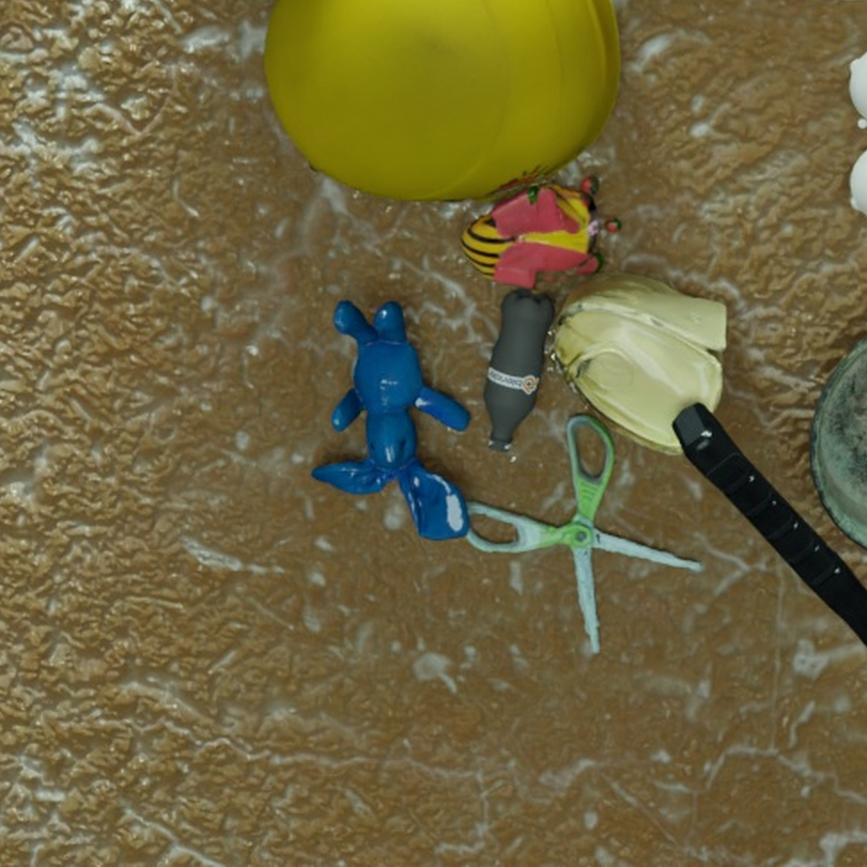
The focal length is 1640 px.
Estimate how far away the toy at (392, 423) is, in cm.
109.7
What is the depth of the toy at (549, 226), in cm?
107.3
